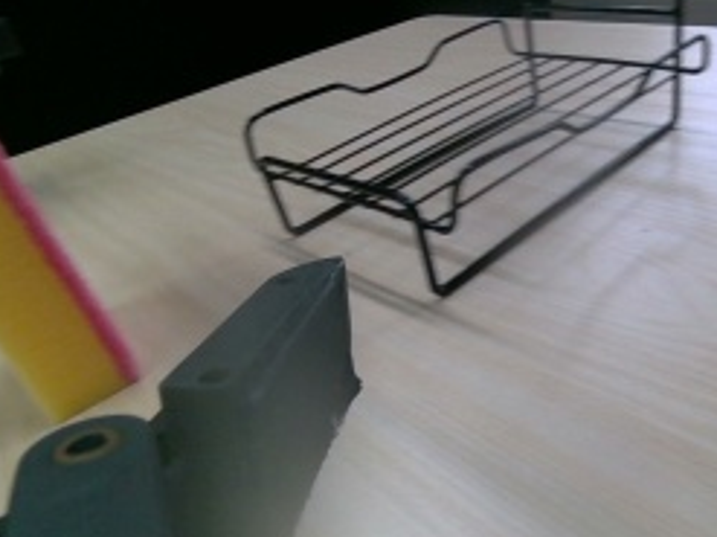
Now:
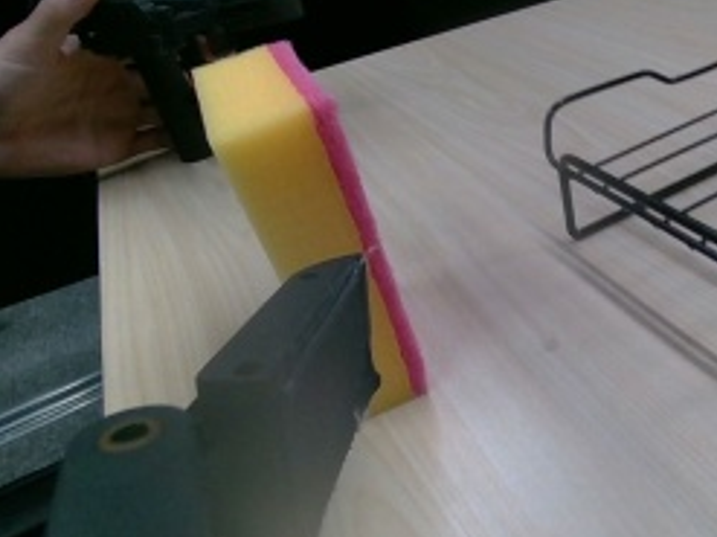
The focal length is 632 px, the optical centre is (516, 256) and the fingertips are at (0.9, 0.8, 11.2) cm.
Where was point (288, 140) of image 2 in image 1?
out of view
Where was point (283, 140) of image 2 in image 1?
out of view
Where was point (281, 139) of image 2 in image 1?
out of view
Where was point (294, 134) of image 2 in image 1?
out of view
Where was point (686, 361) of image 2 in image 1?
[379, 304]
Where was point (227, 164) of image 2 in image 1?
out of view
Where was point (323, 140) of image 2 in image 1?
out of view
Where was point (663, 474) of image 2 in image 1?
[349, 387]
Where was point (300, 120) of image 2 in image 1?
out of view
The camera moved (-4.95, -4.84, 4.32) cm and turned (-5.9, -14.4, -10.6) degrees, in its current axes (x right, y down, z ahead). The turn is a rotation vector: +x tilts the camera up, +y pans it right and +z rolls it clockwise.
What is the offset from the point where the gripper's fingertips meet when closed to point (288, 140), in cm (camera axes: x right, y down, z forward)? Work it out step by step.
Match in image 1: out of view, so can't triangulate
Depth by eye ≈ 15.5 cm
Right of the camera = (x − centre x) × depth ÷ focal length = (288 − 516) × 15.5 ÷ 632 = -5.6 cm
Down from the camera = (y − centre y) × depth ÷ focal length = (140 − 256) × 15.5 ÷ 632 = -2.8 cm
From the fingertips = (right, down, depth) − fingertips = (-5.6, -2.8, 15.5) − (0.9, 0.8, 11.2) = (-6.5, -3.6, 4.3) cm
Would the fingertips close on that exact spot? no
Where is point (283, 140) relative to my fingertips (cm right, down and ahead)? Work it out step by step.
Match in image 1: out of view, so can't triangulate
Depth by eye ≈ 15.5 cm
Right of the camera = (x − centre x) × depth ÷ focal length = (283 − 516) × 15.5 ÷ 632 = -5.7 cm
Down from the camera = (y − centre y) × depth ÷ focal length = (140 − 256) × 15.5 ÷ 632 = -2.8 cm
From the fingertips = (right, down, depth) − fingertips = (-5.7, -2.8, 15.5) − (0.9, 0.8, 11.2) = (-6.6, -3.6, 4.3) cm
Would the fingertips close on that exact spot? no
